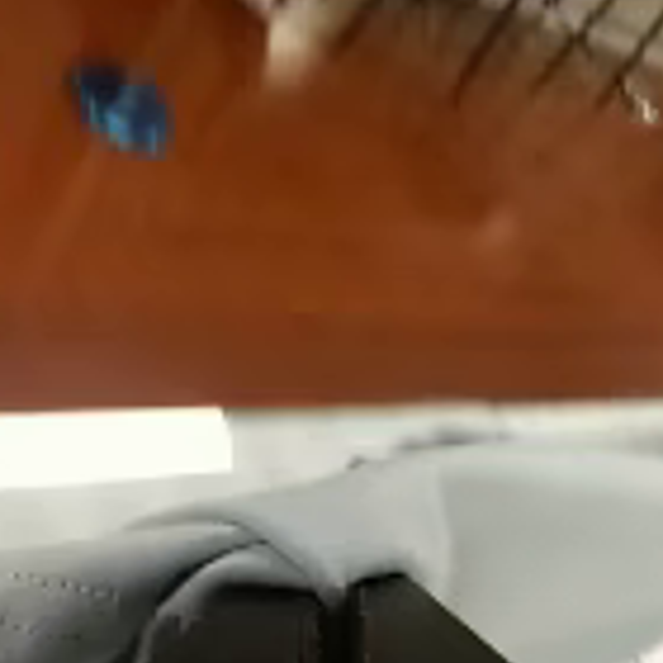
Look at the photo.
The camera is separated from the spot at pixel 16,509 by 29.3 in.
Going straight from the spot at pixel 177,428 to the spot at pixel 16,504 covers 6.3 in.
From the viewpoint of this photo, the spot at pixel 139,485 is 32.1 in away.
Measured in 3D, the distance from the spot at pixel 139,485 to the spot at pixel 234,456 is 3.8 in.
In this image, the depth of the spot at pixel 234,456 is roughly 35.0 in.
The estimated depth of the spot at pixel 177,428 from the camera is 34.3 in.
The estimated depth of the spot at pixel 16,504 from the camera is 29.3 in.
